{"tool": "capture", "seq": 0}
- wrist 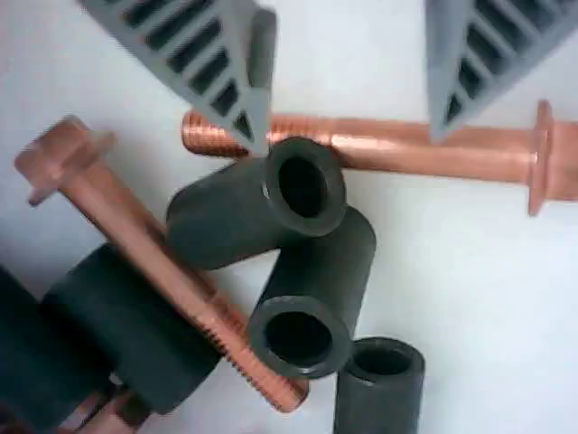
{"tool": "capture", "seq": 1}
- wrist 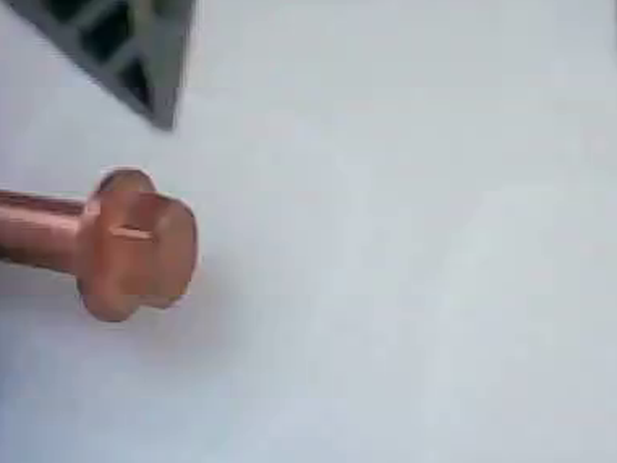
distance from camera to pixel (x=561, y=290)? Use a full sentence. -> From the look of it, pixel (x=561, y=290) is 23.5 cm from the camera.
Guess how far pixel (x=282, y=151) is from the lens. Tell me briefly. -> Looking through the camera, pixel (x=282, y=151) is about 22.6 cm away.
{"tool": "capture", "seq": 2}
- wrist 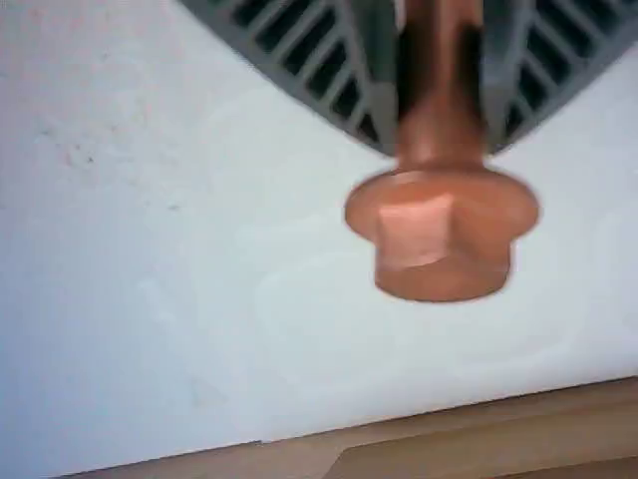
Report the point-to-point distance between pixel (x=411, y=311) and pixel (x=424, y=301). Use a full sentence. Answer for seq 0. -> The direct distance between pixel (x=411, y=311) and pixel (x=424, y=301) works out to 0.7 cm.
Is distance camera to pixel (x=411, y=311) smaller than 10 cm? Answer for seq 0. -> nope
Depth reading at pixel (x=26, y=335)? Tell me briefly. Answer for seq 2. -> The range from the camera to pixel (x=26, y=335) is 30.6 cm.
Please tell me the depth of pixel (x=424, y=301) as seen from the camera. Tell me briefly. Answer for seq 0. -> The depth at pixel (x=424, y=301) is 17.0 cm.
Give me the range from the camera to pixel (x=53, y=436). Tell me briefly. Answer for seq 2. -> The z-distance from the camera to pixel (x=53, y=436) is 29.3 cm.
